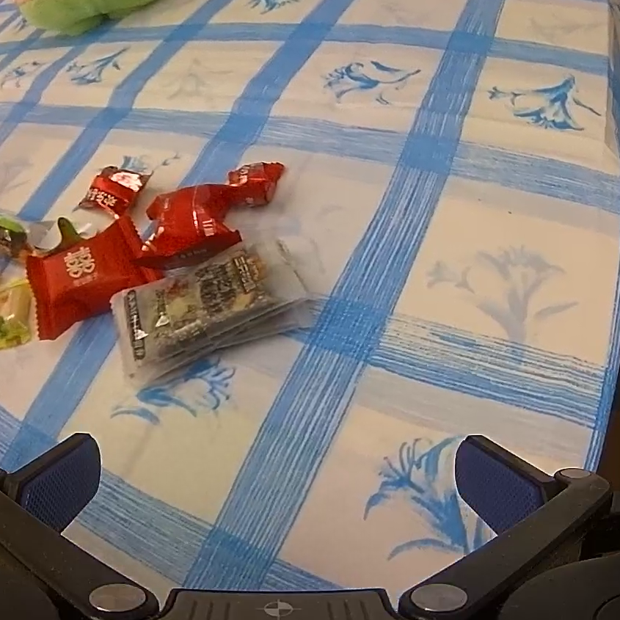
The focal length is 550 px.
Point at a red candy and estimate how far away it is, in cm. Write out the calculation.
Pixel: (73, 282)
Edge pixels: (68, 246), (103, 312)
Size in the image = √((103 - 68)² + (312 - 246)²) = 75 px
Real size ≈ 3.8 cm
Depth = focal length × real size / size in the image = 550 × 3.8 / 75 = 27.9 cm
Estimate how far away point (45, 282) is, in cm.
25.9
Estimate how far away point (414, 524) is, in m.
0.181
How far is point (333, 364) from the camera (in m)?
0.226
